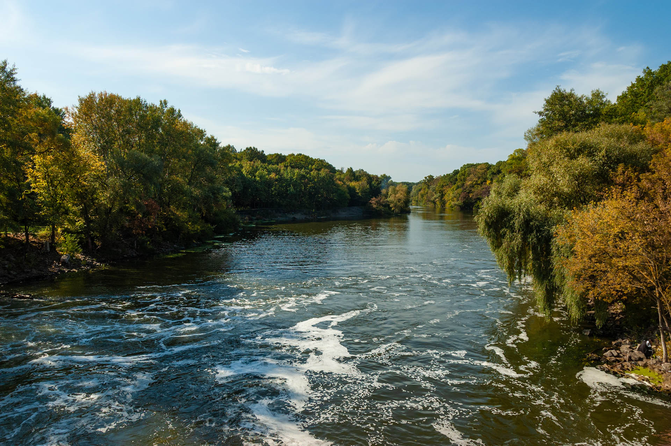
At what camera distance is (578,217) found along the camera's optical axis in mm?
18938

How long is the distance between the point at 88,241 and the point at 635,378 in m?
46.3

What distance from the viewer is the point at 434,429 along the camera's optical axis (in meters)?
12.6

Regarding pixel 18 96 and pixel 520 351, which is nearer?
pixel 520 351

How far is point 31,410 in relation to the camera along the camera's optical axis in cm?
1288

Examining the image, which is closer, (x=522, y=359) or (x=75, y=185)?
(x=522, y=359)

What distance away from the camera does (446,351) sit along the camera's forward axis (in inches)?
747

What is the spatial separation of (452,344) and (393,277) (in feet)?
51.4

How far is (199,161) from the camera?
6081 centimetres

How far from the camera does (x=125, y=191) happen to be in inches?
1518

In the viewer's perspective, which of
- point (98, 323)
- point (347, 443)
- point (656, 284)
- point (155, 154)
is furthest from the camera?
point (155, 154)

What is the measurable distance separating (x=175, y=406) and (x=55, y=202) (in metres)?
29.3

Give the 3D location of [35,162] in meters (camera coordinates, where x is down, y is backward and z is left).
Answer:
(-5.72, -33.12, 28.58)

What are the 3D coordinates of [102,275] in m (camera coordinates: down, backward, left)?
(4.99, -33.38, 22.29)

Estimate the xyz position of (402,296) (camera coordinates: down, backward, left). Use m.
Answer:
(6.12, -28.91, -5.56)

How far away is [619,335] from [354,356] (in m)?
15.6

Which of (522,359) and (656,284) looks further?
(522,359)

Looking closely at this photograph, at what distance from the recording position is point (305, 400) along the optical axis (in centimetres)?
1420

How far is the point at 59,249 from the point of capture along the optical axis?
116 feet

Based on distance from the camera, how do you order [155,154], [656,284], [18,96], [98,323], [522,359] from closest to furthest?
[656,284] < [522,359] < [98,323] < [18,96] < [155,154]

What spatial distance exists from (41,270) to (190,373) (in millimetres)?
25323

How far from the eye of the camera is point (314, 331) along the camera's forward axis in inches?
848

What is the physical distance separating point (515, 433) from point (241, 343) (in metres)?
13.7
